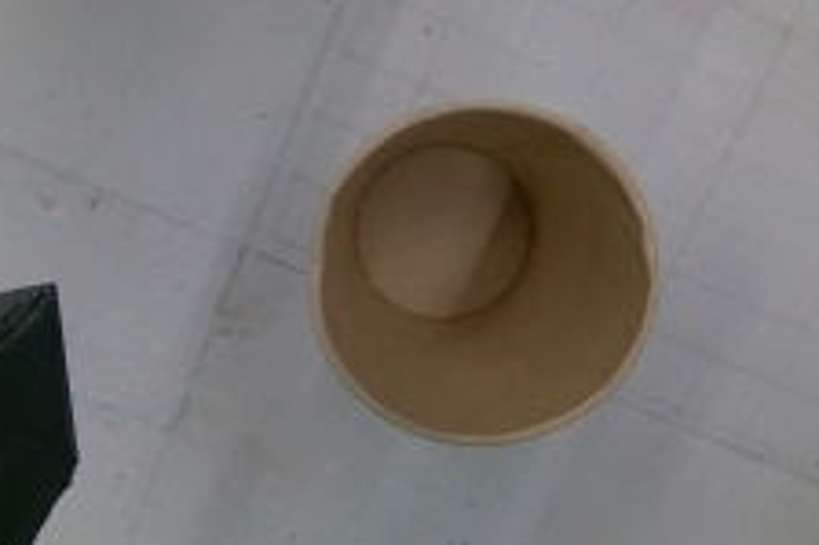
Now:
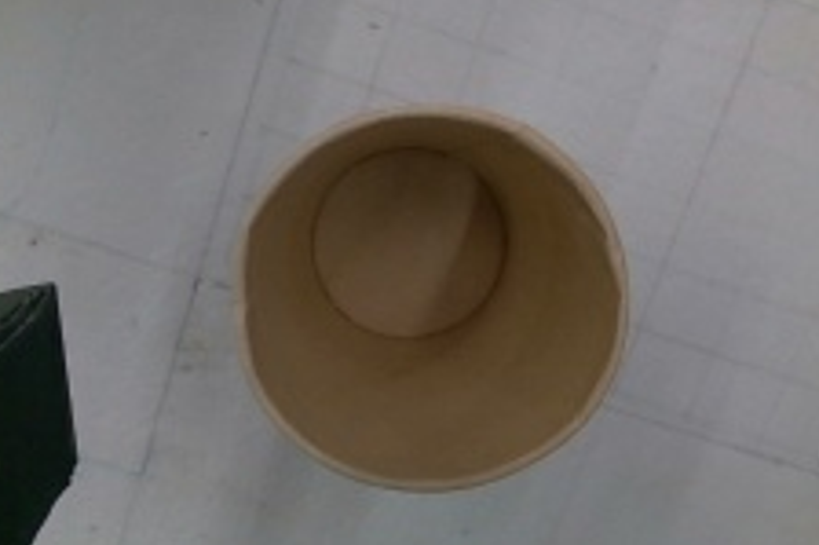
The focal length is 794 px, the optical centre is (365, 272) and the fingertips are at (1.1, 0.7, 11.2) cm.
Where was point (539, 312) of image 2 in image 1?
[566, 299]
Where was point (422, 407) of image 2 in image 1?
[455, 377]
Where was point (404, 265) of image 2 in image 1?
[436, 252]
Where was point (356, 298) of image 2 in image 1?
[390, 279]
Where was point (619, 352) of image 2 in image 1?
[645, 336]
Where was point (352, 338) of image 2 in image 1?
[386, 314]
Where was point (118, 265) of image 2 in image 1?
[171, 231]
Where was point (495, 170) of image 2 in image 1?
[532, 169]
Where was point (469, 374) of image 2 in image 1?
[496, 352]
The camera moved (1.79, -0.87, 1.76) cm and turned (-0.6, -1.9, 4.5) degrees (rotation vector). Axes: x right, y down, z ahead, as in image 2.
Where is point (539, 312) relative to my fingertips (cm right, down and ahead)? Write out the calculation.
In image 1: (566, 299)
Lens distortion: small
Corrected for the turn = (566, 299) rotated by (0.6, 1.9, -4.5) degrees = (595, 274)
Disparity in x = 595 - 539 = 56 px
Pixels from centre = 595 - 365 = 230 px
Depth = (focal length · move right - pixels from centre · move ahead) / disparity = (794 · 1.79 - 230 · 1.76) / 56 = (1421.26 - 404.8) / 56 = 1016.46 / 56 = 18.2 cm
Right of the camera = (x - centre x) · depth / focal length = (539 - 365) · 18.2 / 794 = 4.0 cm
Down from the camera = (y - centre y) · depth / focal length = (312 - 272) · 18.2 / 794 = 0.9 cm
From the fingertips = (right, down, depth) - fingertips = (4.0, 0.9, 18.2) - (1.1, 0.7, 11.2) = (2.9, 0.2, 7.0) cm
Would the fingertips close on that exact spot? no
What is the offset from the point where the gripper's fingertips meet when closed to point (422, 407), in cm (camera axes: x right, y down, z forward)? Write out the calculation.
In image 1: (455, 377)
Lens distortion: small
Corrected for the turn = (455, 377) rotated by (0.6, 1.9, -4.5) degrees = (489, 361)
Disparity in x = 489 - 422 = 67 px
Pixels from centre = 489 - 365 = 124 px
Depth = (focal length · move right - pixels from centre · move ahead) / disparity = (794 · 1.79 - 124 · 1.76) / 67 = (1421.26 - 218.24) / 67 = 1203.02 / 67 = 18.0 cm
Right of the camera = (x - centre x) · depth / focal length = (422 - 365) · 18.0 / 794 = 1.3 cm
Down from the camera = (y - centre y) · depth / focal length = (407 - 272) · 18.0 / 794 = 3.1 cm
From the fingertips = (right, down, depth) - fingertips = (1.3, 3.1, 18.0) - (1.1, 0.7, 11.2) = (0.2, 2.4, 6.8) cm
Would the fingertips close on that exact spot? no
